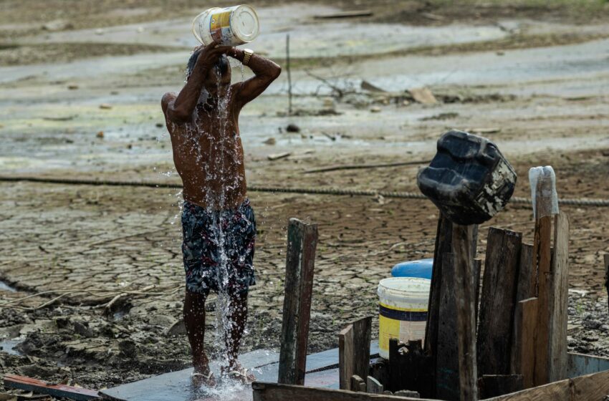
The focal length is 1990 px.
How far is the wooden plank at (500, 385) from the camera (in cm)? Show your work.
Endpoints: (478, 387), (522, 384)
Real size ≈ 16.6 cm
Apparent size = sqrt((522 - 478)^2 + (387 - 384)^2) = 44 px
Depth = focal length * real size / apparent size = 1990 * 16.6 / 44 = 750.8 cm
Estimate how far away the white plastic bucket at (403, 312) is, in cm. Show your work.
Endpoints: (388, 277), (388, 358)
Real size ≈ 35.6 cm
Apparent size = 358 - 277 = 81 px
Depth = focal length * real size / apparent size = 1990 * 35.6 / 81 = 874.6 cm
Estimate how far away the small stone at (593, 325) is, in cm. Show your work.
Endpoints: (582, 323), (602, 325)
Real size ≈ 10.7 cm
Apparent size = sqrt((602 - 582)^2 + (325 - 323)^2) = 20 px
Depth = focal length * real size / apparent size = 1990 * 10.7 / 20 = 1064.7 cm
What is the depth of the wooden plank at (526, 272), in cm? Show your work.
Endpoints: (528, 243), (525, 299)
Real size ≈ 21.7 cm
Apparent size = sqrt((528 - 525)^2 + (299 - 243)^2) = 56 px
Depth = focal length * real size / apparent size = 1990 * 21.7 / 56 = 771.1 cm
